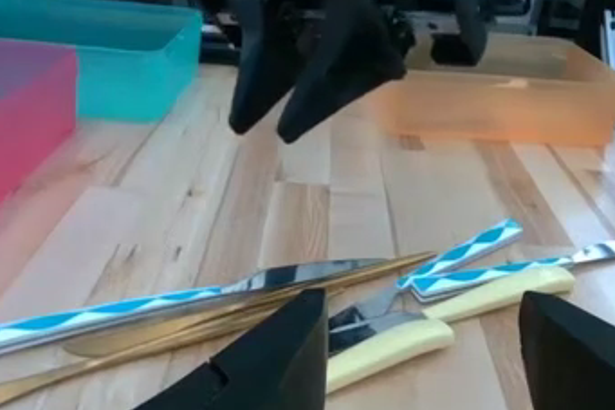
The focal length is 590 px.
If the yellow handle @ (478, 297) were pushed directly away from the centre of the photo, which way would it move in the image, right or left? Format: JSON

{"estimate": "right"}

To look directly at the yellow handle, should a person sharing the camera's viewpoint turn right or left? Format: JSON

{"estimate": "right"}

